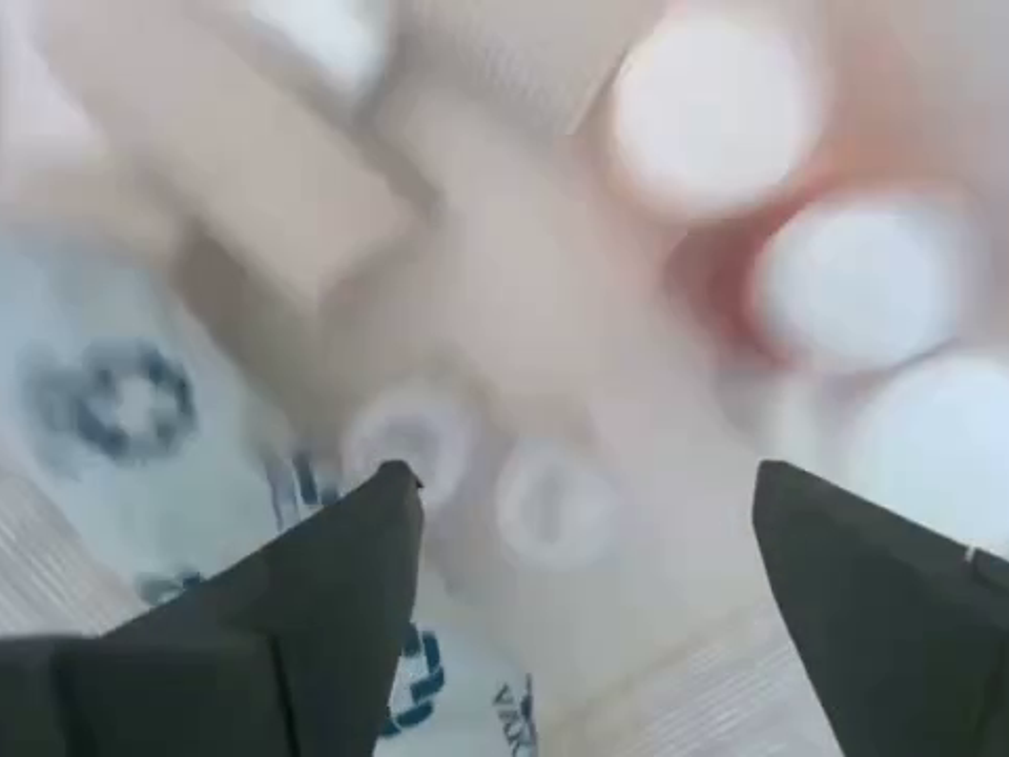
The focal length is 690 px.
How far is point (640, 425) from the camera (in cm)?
22.1
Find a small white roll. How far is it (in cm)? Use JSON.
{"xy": [717, 116], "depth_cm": 14.6}
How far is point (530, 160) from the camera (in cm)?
21.0
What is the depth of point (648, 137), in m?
0.15
